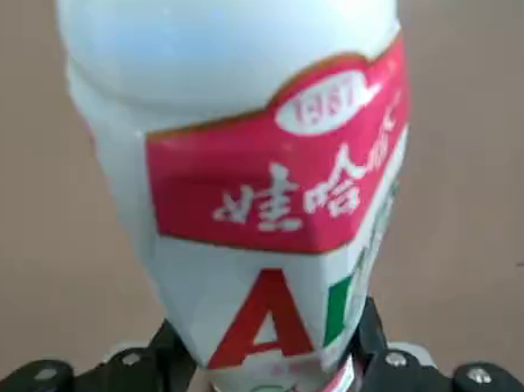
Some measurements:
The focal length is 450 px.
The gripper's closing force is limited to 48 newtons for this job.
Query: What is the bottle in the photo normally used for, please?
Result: Holding a drink
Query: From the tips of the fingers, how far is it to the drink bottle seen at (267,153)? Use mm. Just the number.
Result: 111
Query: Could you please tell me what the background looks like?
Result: It is a plain, brownish surface.
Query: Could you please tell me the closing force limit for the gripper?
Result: 48 newtons
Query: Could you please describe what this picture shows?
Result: A white bottle with a red label bearing Chinese characters and a large red letter A is seen close up, with black gripper parts at the bottom edge, against a plain brown background.
